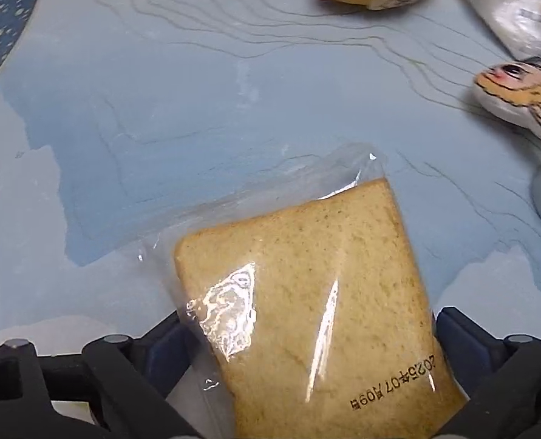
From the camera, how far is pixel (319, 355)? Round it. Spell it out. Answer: fourteen centimetres
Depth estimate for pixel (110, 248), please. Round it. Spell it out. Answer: eighteen centimetres
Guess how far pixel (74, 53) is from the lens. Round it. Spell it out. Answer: twenty-two centimetres
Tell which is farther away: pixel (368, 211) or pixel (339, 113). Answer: pixel (339, 113)
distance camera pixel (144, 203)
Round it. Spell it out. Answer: nineteen centimetres
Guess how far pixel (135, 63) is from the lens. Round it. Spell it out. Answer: twenty-two centimetres
